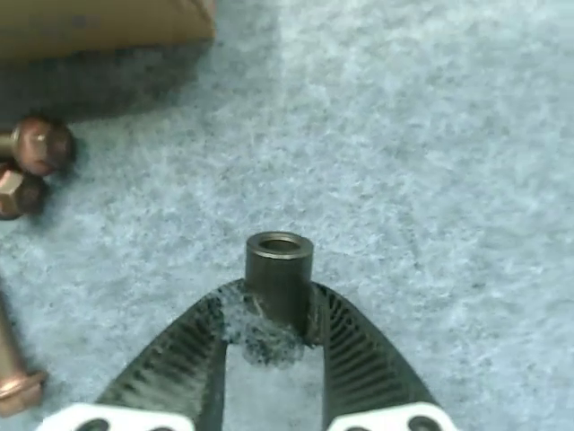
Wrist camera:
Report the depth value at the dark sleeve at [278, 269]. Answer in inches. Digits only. 4.0
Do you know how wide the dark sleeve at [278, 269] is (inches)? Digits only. 0.7
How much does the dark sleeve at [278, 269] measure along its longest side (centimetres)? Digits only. 2.4
